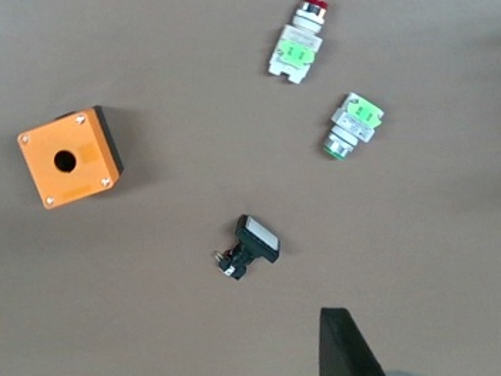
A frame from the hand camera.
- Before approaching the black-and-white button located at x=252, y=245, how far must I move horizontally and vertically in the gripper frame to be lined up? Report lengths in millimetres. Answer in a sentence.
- In gripper coordinates, pointing the fingers straight at the black-and-white button located at x=252, y=245 calls for a shift of 68 mm to the right and 105 mm down.
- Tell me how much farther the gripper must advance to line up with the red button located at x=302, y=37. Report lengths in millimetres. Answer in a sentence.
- To be level with the red button located at x=302, y=37, the gripper must still advance 379 mm.
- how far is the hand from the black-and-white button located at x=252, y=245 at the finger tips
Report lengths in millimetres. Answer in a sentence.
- The straight-line distance between the gripper tips and the black-and-white button located at x=252, y=245 is 405 mm.
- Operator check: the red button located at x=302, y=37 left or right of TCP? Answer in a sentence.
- To bring the tool in line with the red button located at x=302, y=37, nudge it right.
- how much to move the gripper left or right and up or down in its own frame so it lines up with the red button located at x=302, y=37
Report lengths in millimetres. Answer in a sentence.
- The in-plane displacement from the gripper axis to the red button located at x=302, y=37 amounts to 113 mm to the right and 103 mm up.
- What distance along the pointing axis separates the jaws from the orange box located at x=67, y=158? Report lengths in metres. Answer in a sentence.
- Projected onto the approach axis, the distance from the fingertips to the orange box located at x=67, y=158 comes to 0.37 m.
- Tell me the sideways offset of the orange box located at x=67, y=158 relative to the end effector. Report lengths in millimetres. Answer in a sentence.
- Laterally, the orange box located at x=67, y=158 lies away from the gripper tips by 113 mm to the left.
